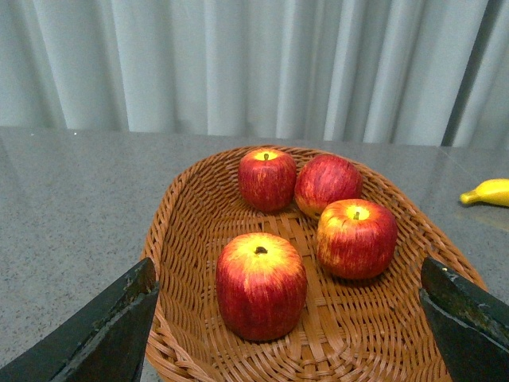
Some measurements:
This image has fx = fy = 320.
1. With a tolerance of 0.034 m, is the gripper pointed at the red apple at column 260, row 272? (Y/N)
N
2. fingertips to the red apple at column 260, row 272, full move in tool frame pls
left by 0.005 m / down by 0.081 m / forward by 0.080 m
